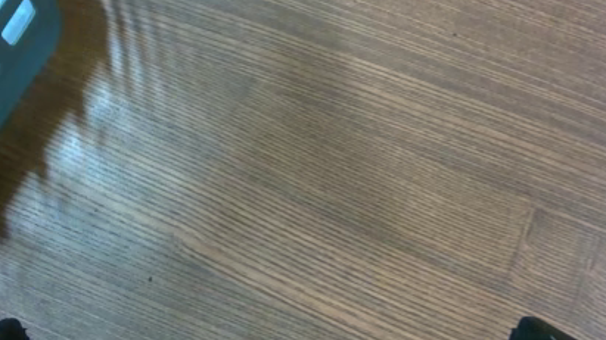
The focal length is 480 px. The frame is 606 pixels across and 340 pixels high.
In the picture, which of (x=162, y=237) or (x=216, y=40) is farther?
(x=216, y=40)

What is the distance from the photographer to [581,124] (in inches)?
10.76

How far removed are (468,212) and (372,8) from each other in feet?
0.41

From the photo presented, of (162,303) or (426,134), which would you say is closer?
(162,303)

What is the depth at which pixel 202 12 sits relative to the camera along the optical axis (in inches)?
10.56

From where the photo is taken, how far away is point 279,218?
0.807ft

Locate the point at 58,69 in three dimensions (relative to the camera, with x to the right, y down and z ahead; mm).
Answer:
(-134, -55, 253)

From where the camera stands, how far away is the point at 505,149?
0.27m

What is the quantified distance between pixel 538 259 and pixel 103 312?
0.22 meters

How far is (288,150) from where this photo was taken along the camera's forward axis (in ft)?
0.83

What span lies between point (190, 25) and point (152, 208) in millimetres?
105

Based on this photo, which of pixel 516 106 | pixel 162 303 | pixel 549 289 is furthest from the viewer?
pixel 516 106

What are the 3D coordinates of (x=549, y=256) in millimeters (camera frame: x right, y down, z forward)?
(127, 45, 255)

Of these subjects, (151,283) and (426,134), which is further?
(426,134)

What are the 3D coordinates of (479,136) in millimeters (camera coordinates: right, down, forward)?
(95, -18, 266)

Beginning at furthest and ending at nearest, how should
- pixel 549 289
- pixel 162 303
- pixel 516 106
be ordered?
pixel 516 106 > pixel 549 289 > pixel 162 303

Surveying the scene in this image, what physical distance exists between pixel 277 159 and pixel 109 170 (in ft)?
0.29

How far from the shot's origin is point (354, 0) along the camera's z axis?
0.28 metres

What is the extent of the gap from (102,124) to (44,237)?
0.07 meters

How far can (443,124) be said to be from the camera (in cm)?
26.6

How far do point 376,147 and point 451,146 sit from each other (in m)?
0.04

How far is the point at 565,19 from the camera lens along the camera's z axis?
0.943 feet

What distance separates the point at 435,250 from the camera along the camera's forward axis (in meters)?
0.25
